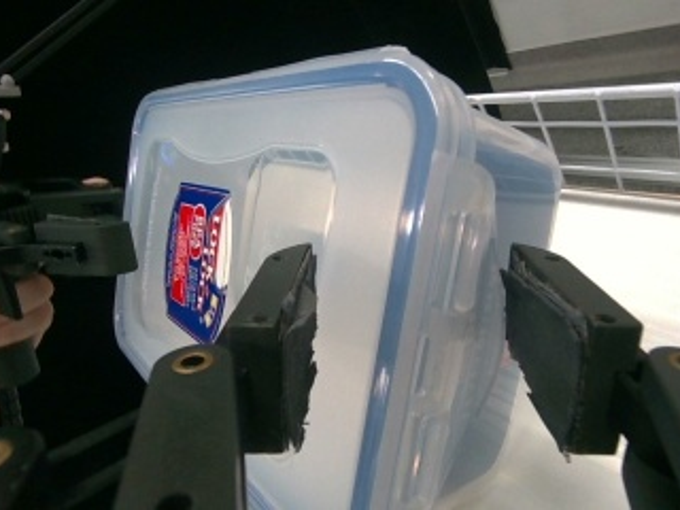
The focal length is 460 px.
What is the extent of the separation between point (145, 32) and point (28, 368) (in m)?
0.964

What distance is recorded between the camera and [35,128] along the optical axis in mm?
957

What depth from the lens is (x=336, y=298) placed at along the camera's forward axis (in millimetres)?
102

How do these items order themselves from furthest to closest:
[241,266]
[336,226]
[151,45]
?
[151,45] → [241,266] → [336,226]

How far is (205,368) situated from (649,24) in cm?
179.9

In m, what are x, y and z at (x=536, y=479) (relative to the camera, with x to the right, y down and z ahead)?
(0.060, 0.069, 0.137)

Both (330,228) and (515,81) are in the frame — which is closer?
(330,228)

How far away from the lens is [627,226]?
17.5 centimetres

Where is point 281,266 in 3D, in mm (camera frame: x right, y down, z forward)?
(-11, 2, 92)

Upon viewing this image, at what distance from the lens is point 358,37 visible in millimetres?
1366

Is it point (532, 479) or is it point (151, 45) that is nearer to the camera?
point (532, 479)

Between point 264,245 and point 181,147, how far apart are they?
0.280 ft

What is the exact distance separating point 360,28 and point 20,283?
1331 millimetres

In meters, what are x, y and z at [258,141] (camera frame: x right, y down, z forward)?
(-0.027, -0.039, 0.159)

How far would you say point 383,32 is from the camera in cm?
140.3

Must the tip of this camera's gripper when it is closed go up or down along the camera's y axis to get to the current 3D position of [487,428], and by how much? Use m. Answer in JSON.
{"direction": "down", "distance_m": 0.048}

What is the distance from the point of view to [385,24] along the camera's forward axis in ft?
4.521

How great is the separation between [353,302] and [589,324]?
0.150ft

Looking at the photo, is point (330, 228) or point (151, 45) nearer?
point (330, 228)

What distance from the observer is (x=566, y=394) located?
2.84 inches

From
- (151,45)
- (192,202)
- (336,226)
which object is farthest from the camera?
(151,45)

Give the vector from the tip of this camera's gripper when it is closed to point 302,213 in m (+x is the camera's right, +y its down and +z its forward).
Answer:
(-0.026, -0.018, 0.017)

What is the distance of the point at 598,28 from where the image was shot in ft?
4.854

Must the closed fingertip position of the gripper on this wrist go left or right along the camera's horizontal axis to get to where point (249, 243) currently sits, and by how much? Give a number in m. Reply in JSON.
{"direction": "left", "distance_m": 0.047}

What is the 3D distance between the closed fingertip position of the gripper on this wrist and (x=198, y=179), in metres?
0.117

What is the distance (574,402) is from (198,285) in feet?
0.501

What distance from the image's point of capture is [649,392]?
60 mm
